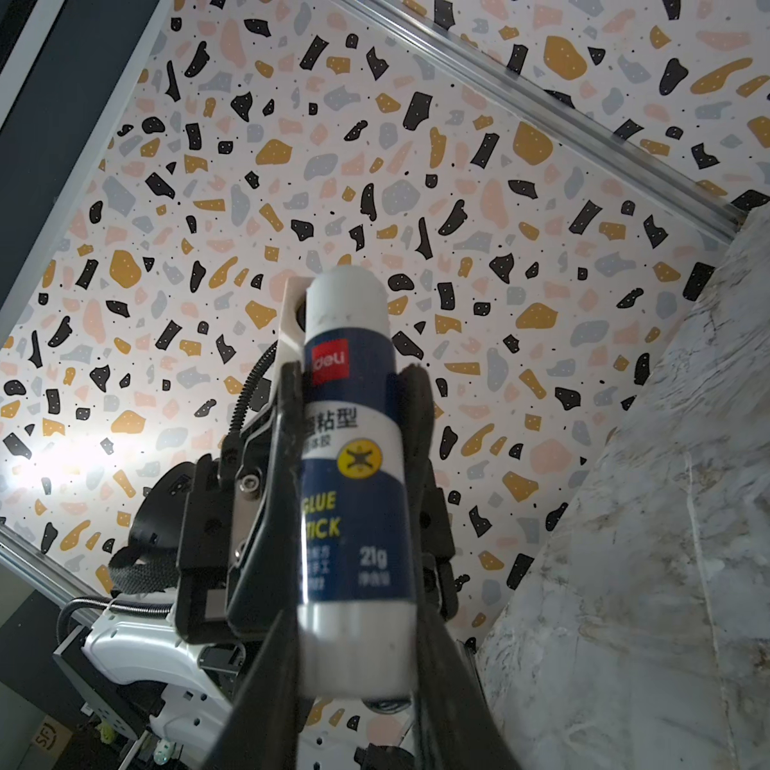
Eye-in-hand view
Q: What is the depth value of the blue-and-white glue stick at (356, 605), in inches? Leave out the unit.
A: 3.2
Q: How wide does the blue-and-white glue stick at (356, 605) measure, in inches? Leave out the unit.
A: 0.9
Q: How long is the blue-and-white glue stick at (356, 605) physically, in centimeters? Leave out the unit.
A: 9.1
